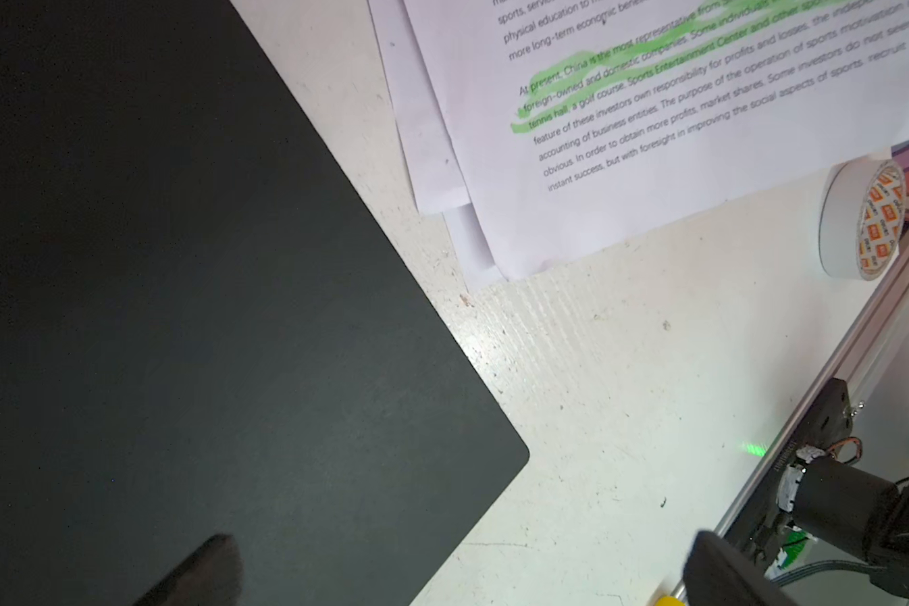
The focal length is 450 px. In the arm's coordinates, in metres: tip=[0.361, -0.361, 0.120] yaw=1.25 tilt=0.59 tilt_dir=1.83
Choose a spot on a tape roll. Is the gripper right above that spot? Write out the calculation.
Tape roll: at (862, 218)
Where the gripper would land: (323, 406)
Error right in the image ≈ 0.401 m
Error up in the image ≈ 0.073 m
Image right, in the arm's axes = (cos(yaw), sin(yaw)) = (cos(1.25), sin(1.25)) = (0.315, 0.949)
Image up, in the arm's axes = (-sin(yaw), cos(yaw)) = (-0.949, 0.315)
Move = error right × image right + error up × image up = 0.401 × (0.315, 0.949) + 0.073 × (-0.949, 0.315) = (0.057, 0.404) m
Target = tip + move = (0.361, -0.361) + (0.057, 0.404) = (0.418, 0.043) m
Length of the move = √(0.057² + 0.404²) = 0.408 m
Lined up (within 0.02 m)? 0.408 ≥ 0.02, so no
